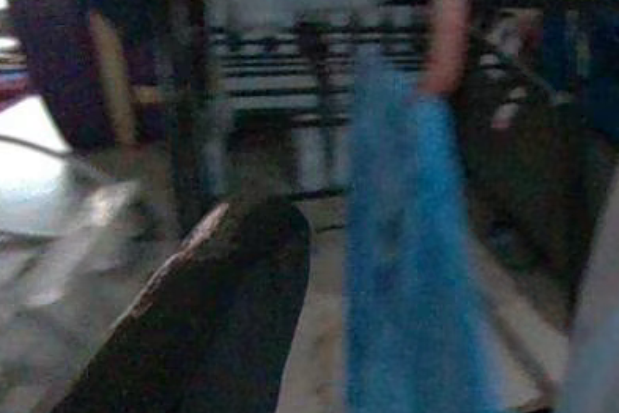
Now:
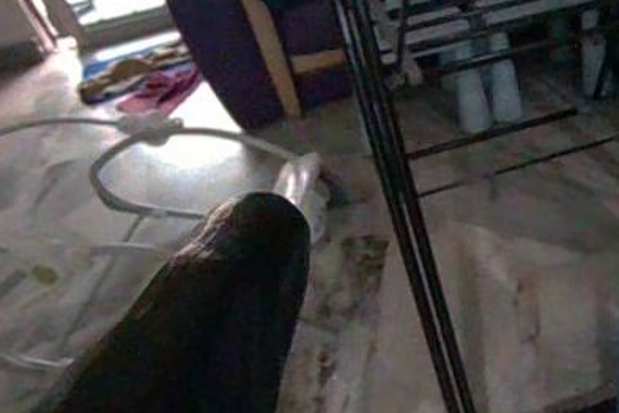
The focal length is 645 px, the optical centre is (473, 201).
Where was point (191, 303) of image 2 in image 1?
on the gripper
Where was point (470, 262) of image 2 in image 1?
hidden
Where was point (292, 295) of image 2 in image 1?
on the gripper
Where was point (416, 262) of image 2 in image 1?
hidden
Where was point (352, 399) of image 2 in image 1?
out of view
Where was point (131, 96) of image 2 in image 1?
out of view
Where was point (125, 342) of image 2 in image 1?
on the gripper
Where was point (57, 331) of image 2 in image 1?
out of view
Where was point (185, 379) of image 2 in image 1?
on the gripper
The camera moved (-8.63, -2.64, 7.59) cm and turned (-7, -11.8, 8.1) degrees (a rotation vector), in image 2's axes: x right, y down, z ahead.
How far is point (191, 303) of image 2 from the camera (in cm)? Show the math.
In image 1: it moves with the camera, so can't triangulate
Depth by eye ≈ 7.0 cm
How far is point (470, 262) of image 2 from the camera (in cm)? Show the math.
In image 1: hidden, so can't triangulate
Depth by eye ≈ 119.7 cm
